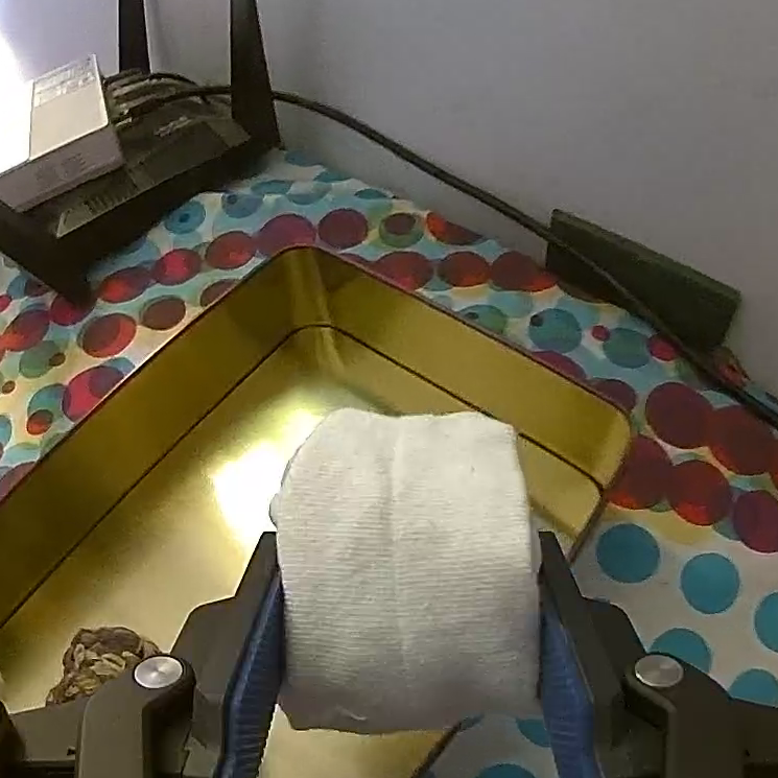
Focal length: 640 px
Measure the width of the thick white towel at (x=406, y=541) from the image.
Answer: 0.042 m
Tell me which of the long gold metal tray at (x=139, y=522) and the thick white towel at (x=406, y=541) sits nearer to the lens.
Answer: the thick white towel
